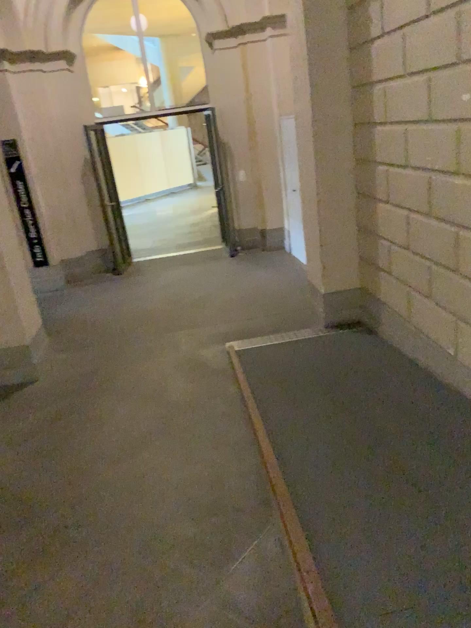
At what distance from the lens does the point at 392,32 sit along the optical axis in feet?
10.7

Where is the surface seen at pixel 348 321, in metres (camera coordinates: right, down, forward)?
(1.06, 0.13, 4.91)

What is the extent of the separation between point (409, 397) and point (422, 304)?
0.62 metres

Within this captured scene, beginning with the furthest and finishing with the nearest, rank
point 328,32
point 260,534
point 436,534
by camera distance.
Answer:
point 328,32
point 260,534
point 436,534

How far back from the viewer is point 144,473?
3164 mm

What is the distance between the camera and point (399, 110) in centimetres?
333

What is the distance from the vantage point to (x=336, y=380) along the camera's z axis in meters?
3.71

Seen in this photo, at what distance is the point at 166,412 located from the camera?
3830 mm

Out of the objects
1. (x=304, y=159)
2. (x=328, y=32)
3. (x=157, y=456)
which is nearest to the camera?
(x=157, y=456)

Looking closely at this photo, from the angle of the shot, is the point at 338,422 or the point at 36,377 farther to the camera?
the point at 36,377

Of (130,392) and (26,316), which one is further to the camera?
(26,316)

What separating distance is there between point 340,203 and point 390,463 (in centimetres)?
258

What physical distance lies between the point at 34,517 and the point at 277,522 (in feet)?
4.45

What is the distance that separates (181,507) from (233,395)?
123cm

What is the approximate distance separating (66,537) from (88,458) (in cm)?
68

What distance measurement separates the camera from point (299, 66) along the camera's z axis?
4.35m

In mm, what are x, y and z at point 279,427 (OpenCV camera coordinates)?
(270, 713, 3139)

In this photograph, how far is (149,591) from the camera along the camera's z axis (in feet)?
7.70

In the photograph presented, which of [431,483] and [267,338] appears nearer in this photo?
[431,483]

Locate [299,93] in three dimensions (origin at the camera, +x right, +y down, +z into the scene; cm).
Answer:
(55, -181, 447)

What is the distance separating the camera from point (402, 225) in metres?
3.57

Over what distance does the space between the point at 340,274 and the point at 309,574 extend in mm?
3224

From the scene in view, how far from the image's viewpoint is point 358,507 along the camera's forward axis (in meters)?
2.31
